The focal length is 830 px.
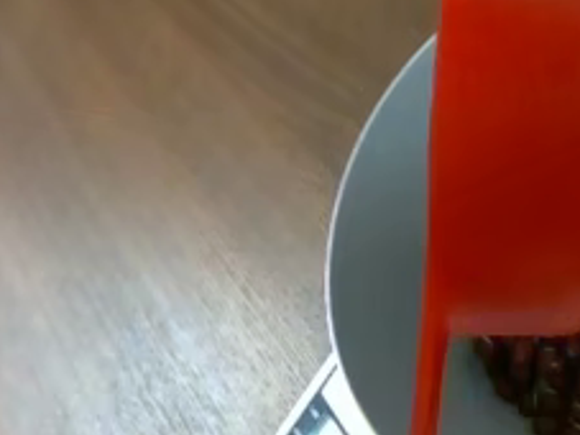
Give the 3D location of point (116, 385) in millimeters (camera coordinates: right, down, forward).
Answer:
(-77, 76, 393)

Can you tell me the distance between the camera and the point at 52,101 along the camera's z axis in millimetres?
519

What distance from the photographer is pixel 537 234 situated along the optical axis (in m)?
0.099

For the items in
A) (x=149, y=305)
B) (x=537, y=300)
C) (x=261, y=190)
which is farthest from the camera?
(x=149, y=305)

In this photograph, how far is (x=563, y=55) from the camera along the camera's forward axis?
99 mm

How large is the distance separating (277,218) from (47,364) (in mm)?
162

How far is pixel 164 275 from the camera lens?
1.288 ft

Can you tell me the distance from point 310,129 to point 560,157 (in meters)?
0.256

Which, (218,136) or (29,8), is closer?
(218,136)

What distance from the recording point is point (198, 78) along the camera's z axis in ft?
1.378

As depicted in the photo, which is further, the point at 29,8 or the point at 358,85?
the point at 29,8

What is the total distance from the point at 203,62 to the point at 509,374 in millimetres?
268

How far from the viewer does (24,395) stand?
445 mm

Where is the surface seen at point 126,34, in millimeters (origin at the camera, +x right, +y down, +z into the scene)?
(-87, -101, 483)

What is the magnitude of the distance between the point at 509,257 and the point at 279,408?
229 millimetres

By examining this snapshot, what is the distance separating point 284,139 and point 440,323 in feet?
0.862

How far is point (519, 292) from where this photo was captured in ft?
0.333

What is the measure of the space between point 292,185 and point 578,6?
0.251m

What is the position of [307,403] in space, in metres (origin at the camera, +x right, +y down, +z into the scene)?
(0.007, 0.063, 0.282)

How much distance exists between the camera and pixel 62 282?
1.478 feet

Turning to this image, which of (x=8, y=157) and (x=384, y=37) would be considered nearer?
(x=384, y=37)

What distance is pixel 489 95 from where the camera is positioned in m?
0.099

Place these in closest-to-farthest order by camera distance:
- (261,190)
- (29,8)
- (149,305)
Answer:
(261,190)
(149,305)
(29,8)
